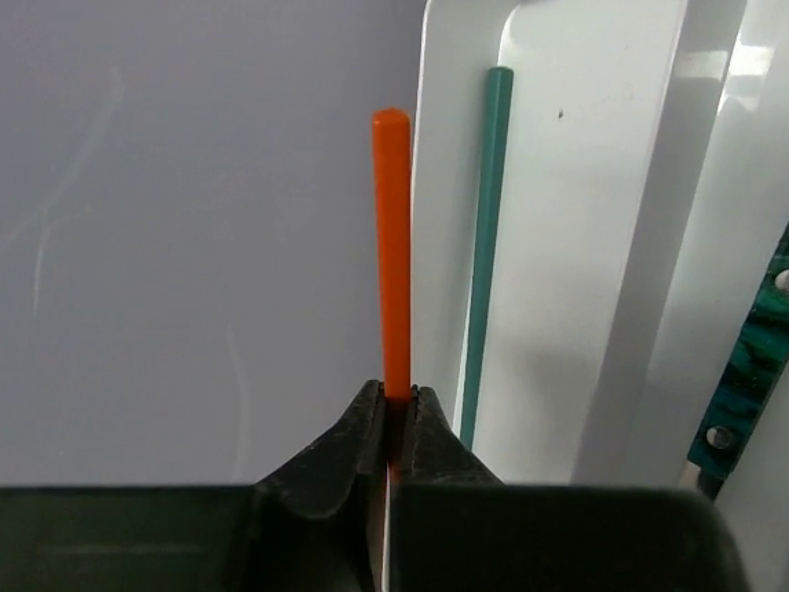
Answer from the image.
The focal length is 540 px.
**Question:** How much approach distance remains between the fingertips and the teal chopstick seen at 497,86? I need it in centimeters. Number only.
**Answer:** 10.3

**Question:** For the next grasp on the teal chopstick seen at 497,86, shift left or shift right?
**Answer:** right

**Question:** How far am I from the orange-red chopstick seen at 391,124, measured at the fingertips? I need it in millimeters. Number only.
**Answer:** 82

